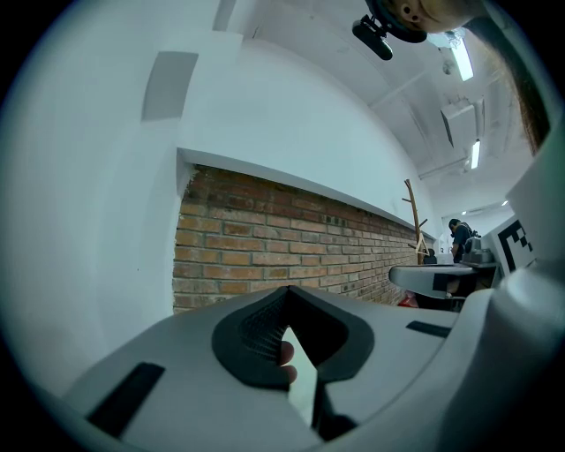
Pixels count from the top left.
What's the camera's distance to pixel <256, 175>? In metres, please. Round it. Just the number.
0.52

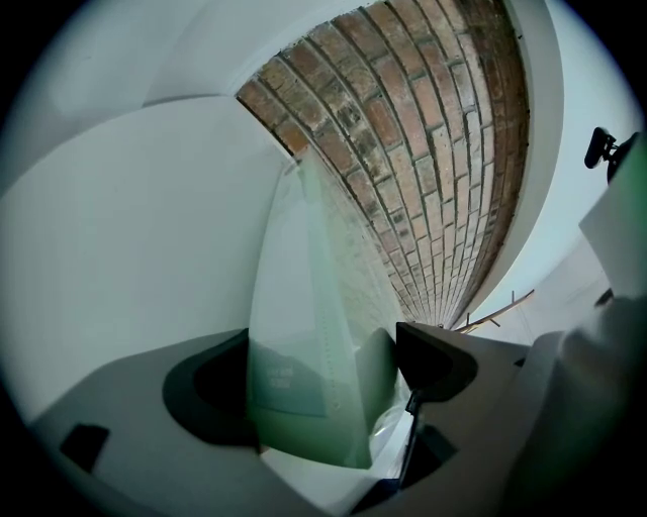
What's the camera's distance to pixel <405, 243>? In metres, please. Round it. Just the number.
0.53

